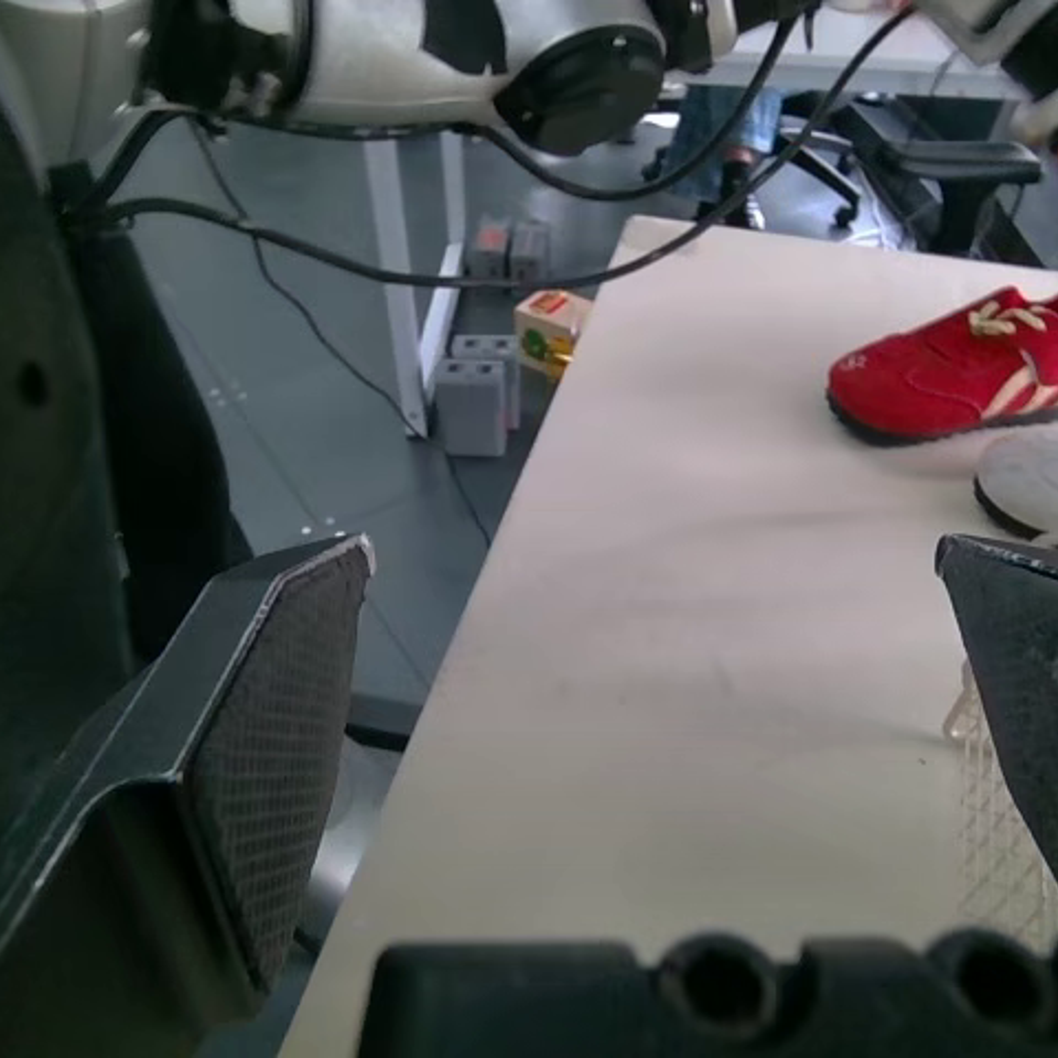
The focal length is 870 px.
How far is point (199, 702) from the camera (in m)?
0.064
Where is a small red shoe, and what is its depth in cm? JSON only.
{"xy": [1008, 362], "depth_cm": 46.9}
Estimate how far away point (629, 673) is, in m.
0.373
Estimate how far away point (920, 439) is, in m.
0.490
